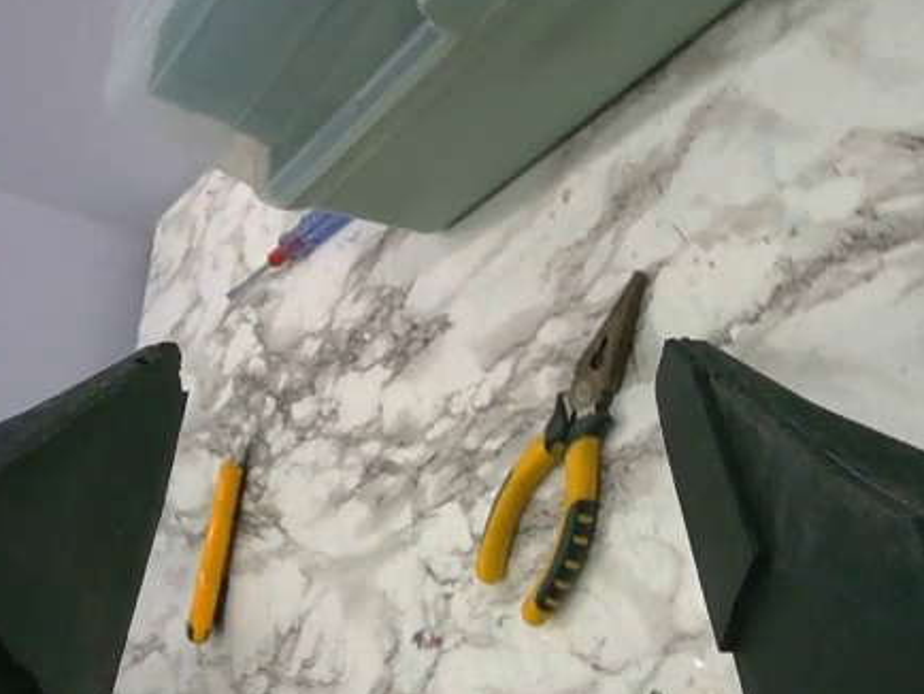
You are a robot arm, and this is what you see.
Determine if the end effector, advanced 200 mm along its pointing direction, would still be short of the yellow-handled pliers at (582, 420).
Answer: No.
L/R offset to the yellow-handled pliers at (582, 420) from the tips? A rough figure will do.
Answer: Right 62 mm.
